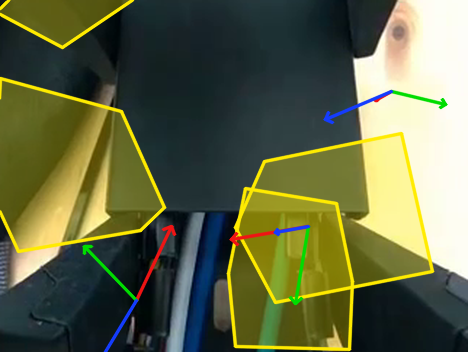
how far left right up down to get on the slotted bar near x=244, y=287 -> 0.1 inches right and 0.8 inches down
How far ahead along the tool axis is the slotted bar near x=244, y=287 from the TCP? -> 0.3 inches
